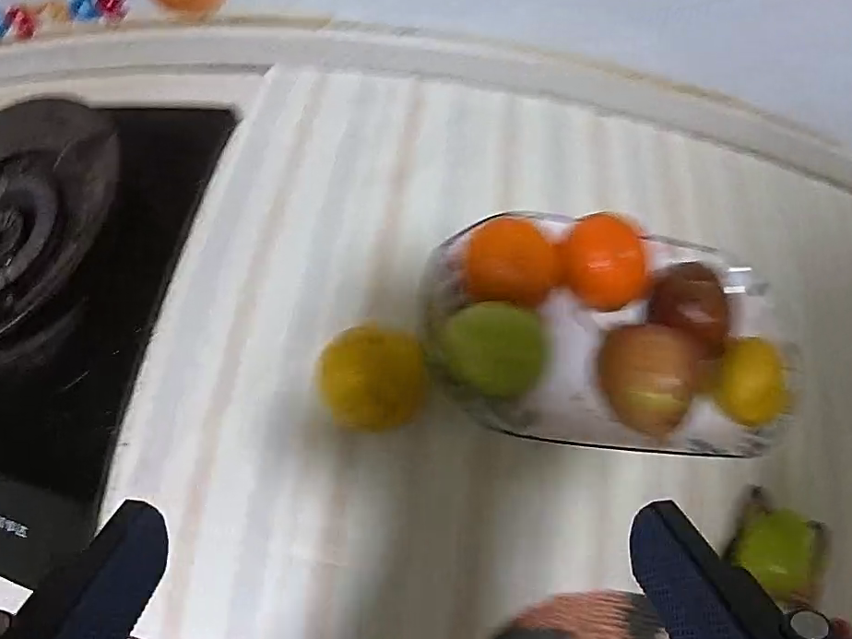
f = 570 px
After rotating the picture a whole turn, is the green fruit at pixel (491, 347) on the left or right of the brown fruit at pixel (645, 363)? left
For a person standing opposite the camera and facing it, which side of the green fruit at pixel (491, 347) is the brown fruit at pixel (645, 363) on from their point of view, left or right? left
